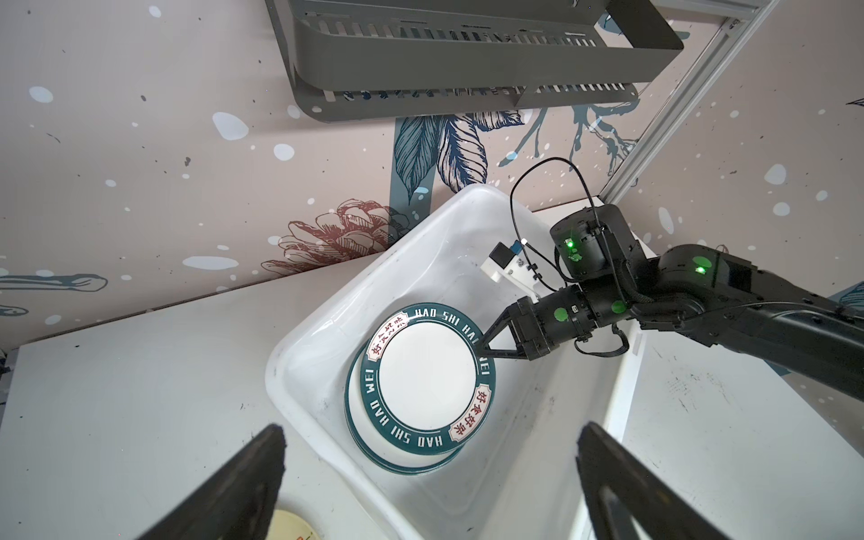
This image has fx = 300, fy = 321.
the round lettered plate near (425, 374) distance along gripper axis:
250 mm.
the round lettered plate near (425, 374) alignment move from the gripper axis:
2 mm left, 228 mm down.
